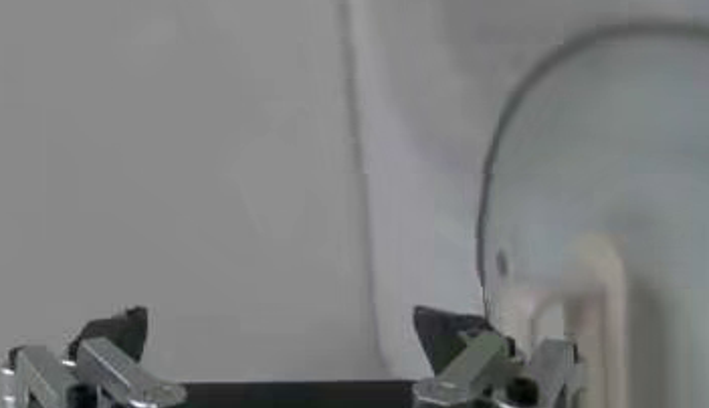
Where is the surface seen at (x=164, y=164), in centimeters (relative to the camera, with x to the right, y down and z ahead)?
(-17.9, -3.7, 60.4)

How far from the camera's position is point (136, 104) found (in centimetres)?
58.4

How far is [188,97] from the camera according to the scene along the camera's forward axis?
60.0 centimetres

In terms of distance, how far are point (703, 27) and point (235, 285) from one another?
47.7cm

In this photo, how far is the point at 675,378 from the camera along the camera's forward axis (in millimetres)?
320

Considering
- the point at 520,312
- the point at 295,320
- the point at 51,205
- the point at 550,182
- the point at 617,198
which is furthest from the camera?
the point at 295,320

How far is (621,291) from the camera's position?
341 millimetres

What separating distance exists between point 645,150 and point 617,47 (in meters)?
0.048

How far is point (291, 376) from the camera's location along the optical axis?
27.12 inches

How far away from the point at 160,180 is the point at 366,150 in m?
0.199

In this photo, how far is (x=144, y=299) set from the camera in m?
0.620

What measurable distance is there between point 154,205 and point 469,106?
31.4cm

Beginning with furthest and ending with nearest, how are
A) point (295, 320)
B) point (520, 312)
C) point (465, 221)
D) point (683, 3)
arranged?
point (295, 320) → point (465, 221) → point (520, 312) → point (683, 3)

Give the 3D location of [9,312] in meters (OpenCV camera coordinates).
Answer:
(-0.319, 0.101, 0.577)

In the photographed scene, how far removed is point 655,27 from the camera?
0.961 feet

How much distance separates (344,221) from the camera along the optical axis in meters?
0.678

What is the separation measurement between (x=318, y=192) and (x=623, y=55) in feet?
1.269

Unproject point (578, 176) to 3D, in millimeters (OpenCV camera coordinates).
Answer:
(111, -14, 356)

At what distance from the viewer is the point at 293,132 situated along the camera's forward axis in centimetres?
64.2

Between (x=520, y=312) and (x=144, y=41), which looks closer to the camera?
(x=520, y=312)

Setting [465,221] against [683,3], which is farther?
[465,221]

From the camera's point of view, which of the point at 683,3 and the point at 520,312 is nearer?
the point at 683,3

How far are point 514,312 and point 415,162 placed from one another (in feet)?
0.508
